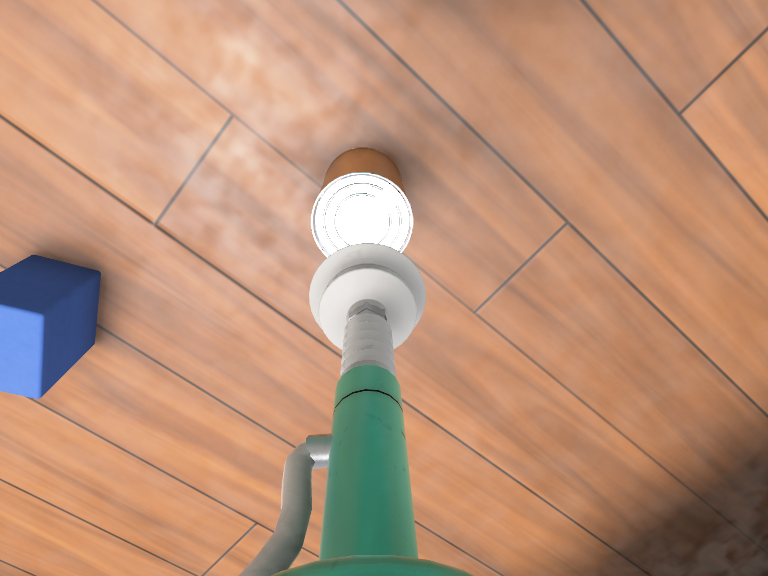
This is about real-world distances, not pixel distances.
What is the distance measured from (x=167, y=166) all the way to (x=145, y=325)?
6.16 inches

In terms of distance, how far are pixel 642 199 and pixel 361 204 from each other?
27.0 cm

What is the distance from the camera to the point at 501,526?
595 mm

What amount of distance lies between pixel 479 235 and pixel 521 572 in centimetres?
45.8

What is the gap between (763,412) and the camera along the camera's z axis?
21.18 inches

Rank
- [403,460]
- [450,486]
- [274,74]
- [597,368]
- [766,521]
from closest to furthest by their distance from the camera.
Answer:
[403,460], [274,74], [597,368], [450,486], [766,521]

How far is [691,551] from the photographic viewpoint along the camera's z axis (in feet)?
2.047

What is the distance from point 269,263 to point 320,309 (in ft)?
0.943

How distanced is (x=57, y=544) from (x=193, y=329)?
349 mm

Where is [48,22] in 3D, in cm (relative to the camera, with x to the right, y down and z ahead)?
(-25.0, -19.8, 36.8)

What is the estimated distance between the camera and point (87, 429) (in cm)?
51.8

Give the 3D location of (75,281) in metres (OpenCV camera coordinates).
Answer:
(-0.261, -0.005, 0.419)

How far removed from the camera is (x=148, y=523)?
57.5cm

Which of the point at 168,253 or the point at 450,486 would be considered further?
the point at 450,486

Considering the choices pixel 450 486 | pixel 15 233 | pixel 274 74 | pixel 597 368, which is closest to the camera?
pixel 274 74

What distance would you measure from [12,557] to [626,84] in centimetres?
82.5

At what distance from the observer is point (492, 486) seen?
569 mm

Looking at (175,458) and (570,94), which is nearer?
(570,94)

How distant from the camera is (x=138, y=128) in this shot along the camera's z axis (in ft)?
1.312

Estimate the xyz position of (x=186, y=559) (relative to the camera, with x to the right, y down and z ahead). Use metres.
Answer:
(-0.240, 0.330, 0.601)

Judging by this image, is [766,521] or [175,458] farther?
[766,521]

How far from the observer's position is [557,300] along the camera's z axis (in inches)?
18.70

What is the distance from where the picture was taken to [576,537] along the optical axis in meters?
0.607
